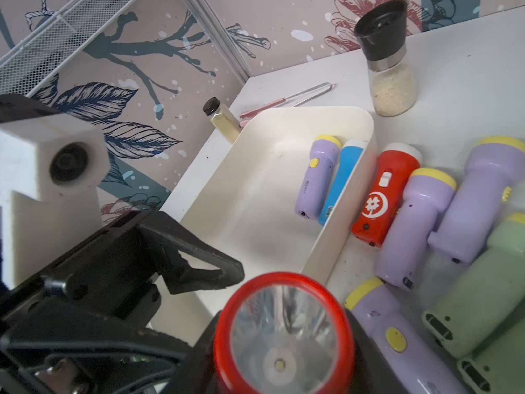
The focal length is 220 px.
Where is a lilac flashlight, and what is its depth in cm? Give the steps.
Pixel: (498, 163)
Opposite edges: (446, 256), (513, 138)
Size in pixels = √((513 - 446)² + (256 - 138)²) = 136 px
Actual size ≈ 12.1 cm
Depth = focal length × actual size / size in pixels = 220 × 12.1 / 136 = 19.6 cm
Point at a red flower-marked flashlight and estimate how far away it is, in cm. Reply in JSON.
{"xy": [279, 308], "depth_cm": 8.2}
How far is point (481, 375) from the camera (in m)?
0.15
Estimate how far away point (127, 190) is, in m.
0.61
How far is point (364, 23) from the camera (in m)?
0.29
